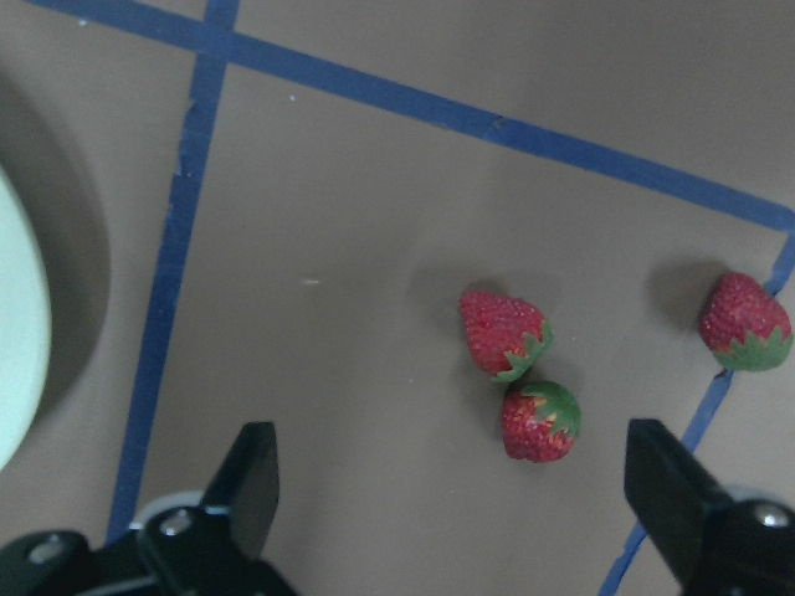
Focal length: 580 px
To line the gripper up with the pale mint-green plate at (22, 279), it needs to move 0.136 metres to the left.
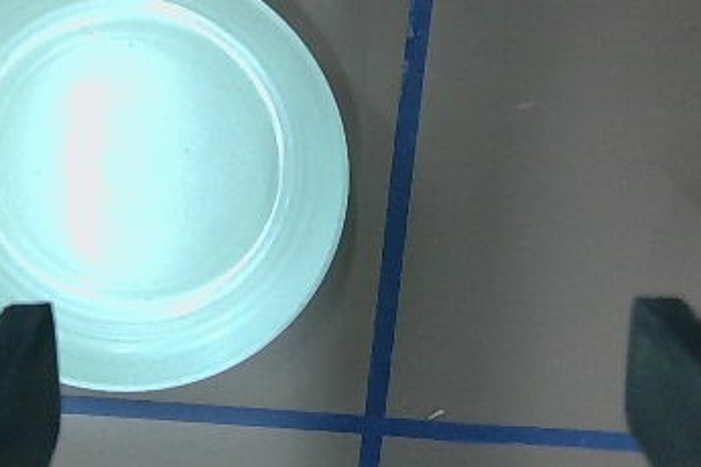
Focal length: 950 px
To line the gripper up with the pale mint-green plate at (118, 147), it needs to move 0.085 metres to the left.
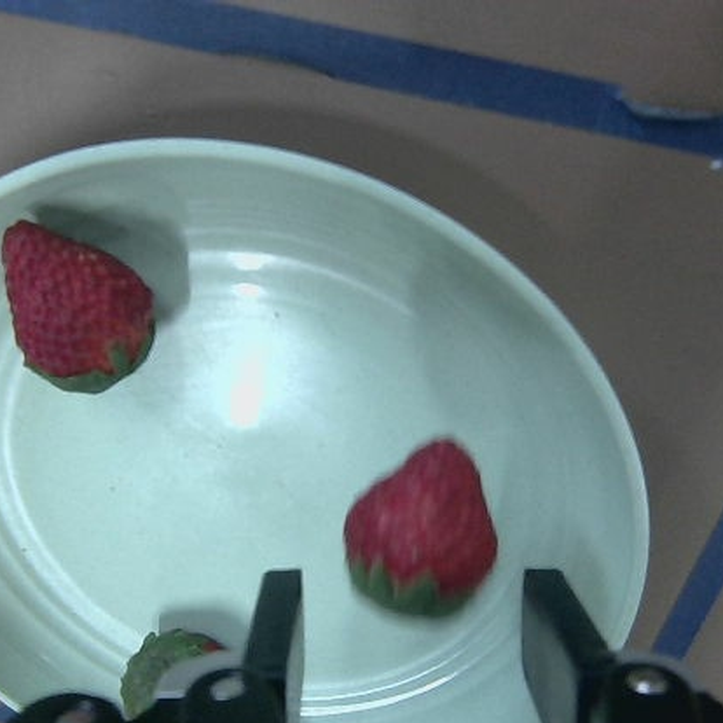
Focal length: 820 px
To line the gripper up with the plate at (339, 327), it needs to move 0.016 metres to the left.
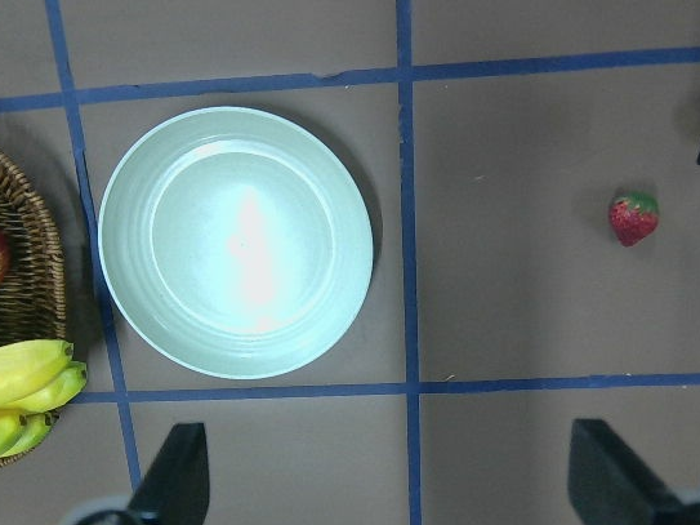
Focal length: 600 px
To line the gripper up with the plate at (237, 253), it needs to move 0.097 metres to the left.
